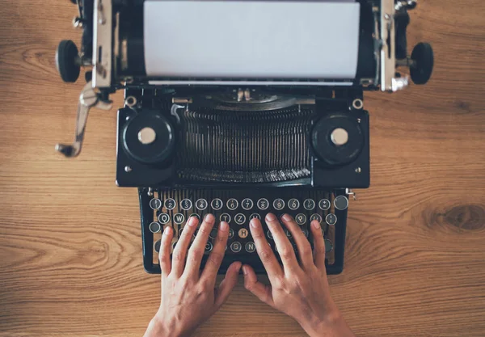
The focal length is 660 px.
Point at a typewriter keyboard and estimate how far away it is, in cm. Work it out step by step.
Location: (243, 213)
Endpoints: (148, 216), (345, 215)
Size in pixels = sqrt((345 - 148)^2 + (216 - 215)^2) = 197 px
Actual size ≈ 25.0 cm
Depth = focal length * actual size / size in pixels = 660 * 25.0 / 197 = 83.8 cm
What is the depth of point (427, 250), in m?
0.902
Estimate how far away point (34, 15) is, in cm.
89.9
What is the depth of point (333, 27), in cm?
72.5
